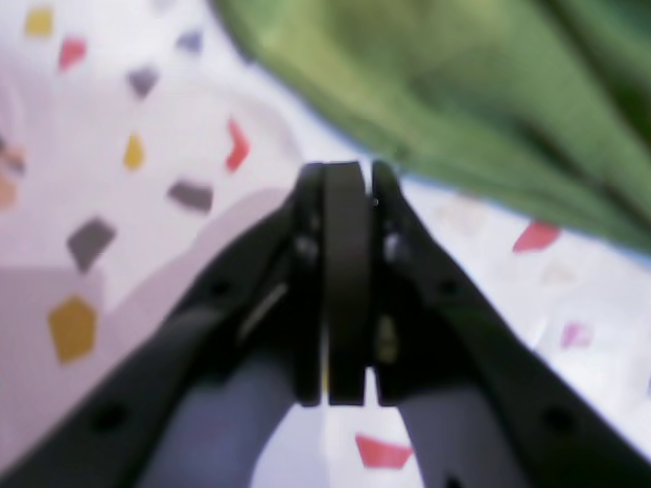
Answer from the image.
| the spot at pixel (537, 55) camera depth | 13cm |
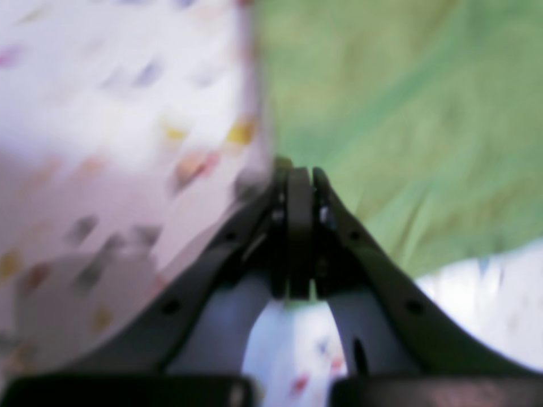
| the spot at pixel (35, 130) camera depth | 12cm |
